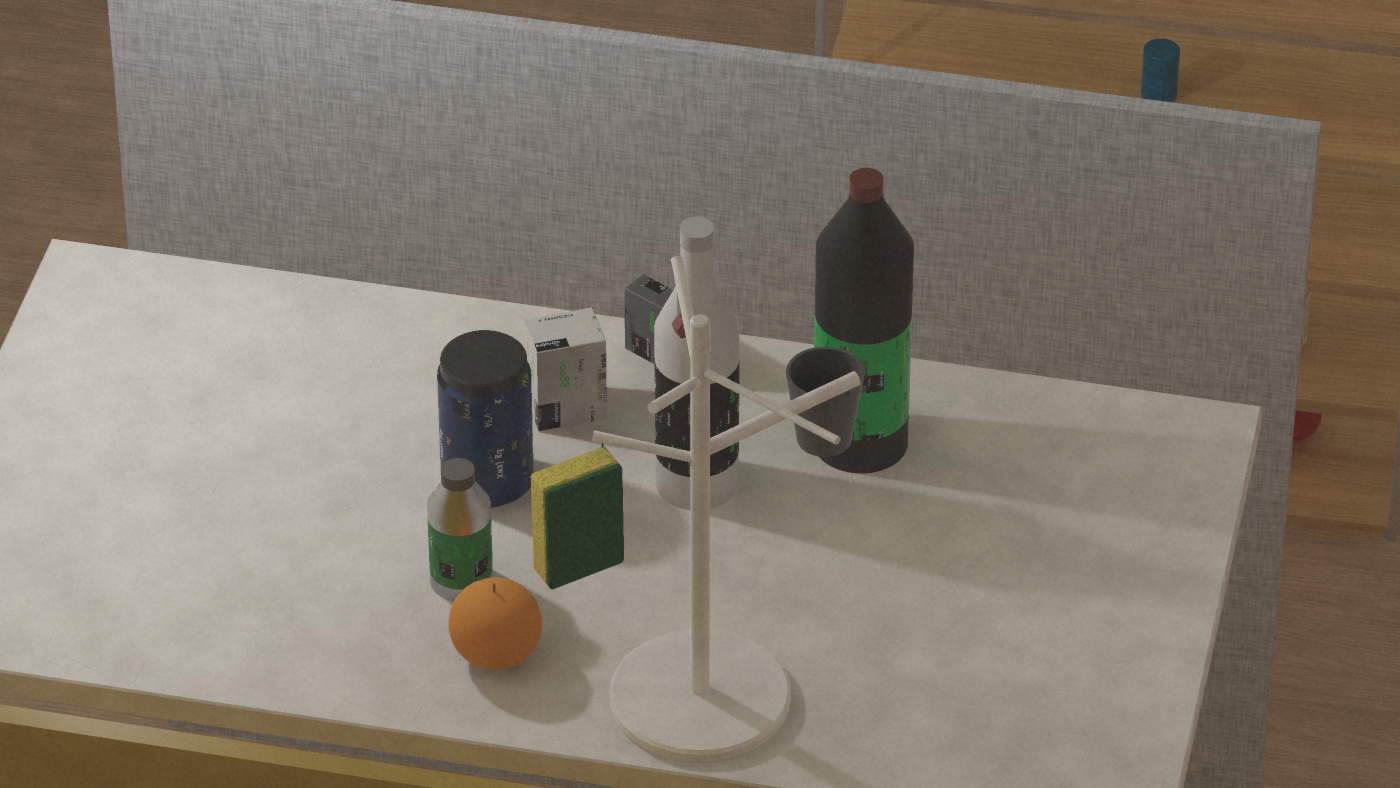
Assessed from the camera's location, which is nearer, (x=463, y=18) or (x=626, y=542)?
(x=626, y=542)

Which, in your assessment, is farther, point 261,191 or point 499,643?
point 261,191

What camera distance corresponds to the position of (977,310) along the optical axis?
5.748m

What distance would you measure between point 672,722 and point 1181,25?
243.9 centimetres

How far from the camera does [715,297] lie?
17.016ft

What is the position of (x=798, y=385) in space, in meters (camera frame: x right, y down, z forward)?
(0.085, -0.007, 5.036)

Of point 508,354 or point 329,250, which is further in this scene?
point 329,250

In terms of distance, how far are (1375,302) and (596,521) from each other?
1.882 m

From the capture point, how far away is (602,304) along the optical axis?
5846mm

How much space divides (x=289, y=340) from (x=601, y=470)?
0.655m

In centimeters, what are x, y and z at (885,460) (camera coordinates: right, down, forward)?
(17.0, 6.1, 535.1)

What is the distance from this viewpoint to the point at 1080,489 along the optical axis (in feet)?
17.511

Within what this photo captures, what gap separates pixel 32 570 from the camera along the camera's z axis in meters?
5.255

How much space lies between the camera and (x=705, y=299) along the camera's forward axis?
5.180m

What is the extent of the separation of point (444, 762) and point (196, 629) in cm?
115.1

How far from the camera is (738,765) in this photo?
199.49 inches

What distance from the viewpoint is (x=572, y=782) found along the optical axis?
6.297 metres
